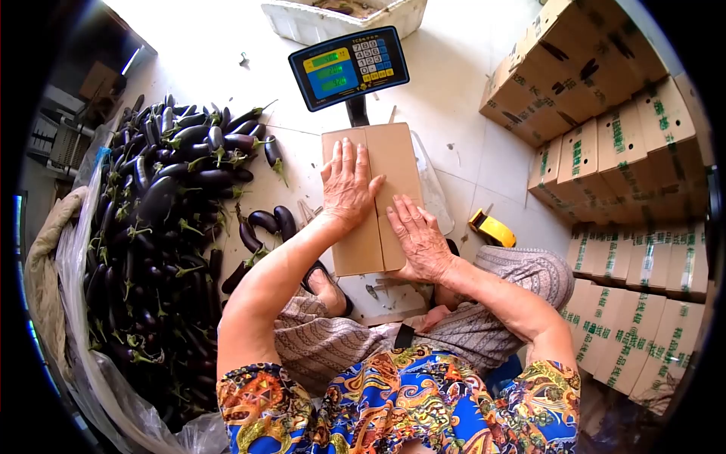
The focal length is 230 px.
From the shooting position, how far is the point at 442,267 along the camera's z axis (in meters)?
0.376

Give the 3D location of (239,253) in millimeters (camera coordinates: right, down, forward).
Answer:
(-460, 87, 727)

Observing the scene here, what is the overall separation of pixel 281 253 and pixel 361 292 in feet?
1.523

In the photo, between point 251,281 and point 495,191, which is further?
point 495,191

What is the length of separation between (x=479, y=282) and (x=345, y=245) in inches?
9.74

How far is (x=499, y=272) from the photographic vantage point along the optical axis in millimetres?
431

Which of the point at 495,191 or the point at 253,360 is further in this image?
the point at 495,191

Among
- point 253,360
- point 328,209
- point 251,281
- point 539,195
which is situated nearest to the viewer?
point 253,360

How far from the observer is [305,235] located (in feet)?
1.106

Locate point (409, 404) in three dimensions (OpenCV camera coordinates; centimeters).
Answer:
(5.3, 23.6, 24.5)

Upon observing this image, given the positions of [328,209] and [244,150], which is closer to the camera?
[328,209]

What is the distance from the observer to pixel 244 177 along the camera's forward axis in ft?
2.258

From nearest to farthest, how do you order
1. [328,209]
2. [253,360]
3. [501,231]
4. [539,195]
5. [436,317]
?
[253,360]
[328,209]
[436,317]
[501,231]
[539,195]

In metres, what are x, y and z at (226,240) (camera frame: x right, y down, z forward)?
(-0.526, 0.042, 0.735)

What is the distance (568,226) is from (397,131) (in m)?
0.849

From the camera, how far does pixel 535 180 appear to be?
69.5 centimetres

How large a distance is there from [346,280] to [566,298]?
2.006 feet

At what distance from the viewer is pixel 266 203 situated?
729 millimetres

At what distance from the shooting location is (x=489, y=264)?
1.657ft

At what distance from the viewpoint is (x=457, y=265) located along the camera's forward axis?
372 mm

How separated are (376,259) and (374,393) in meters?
0.235

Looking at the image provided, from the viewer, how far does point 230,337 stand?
206 mm

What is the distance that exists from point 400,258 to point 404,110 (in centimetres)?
58.2
